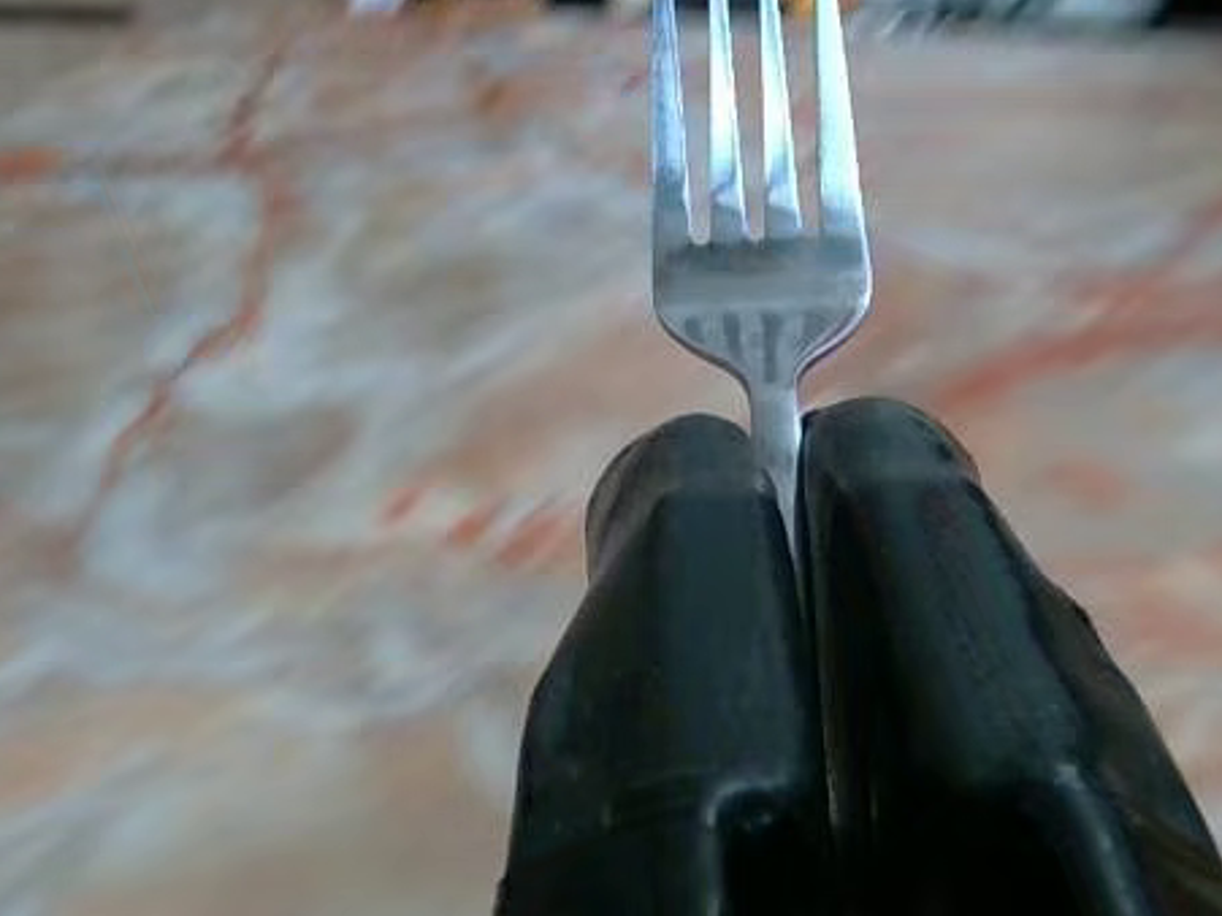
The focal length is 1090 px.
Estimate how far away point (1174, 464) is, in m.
0.322
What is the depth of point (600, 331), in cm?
39.9
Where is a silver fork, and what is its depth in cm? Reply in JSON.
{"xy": [768, 302], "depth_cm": 11.7}
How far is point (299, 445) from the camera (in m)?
0.340
